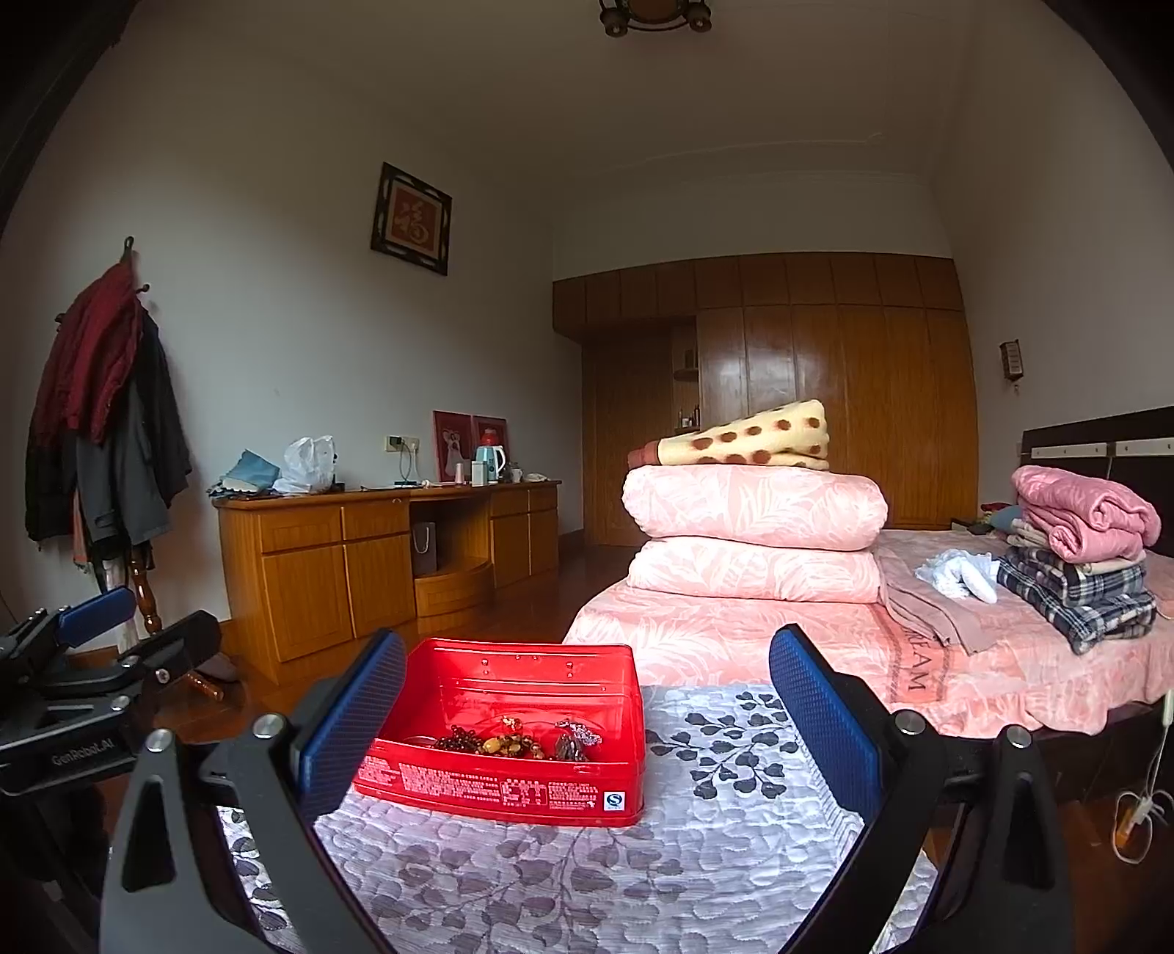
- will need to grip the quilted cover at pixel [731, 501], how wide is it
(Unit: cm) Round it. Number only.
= 18
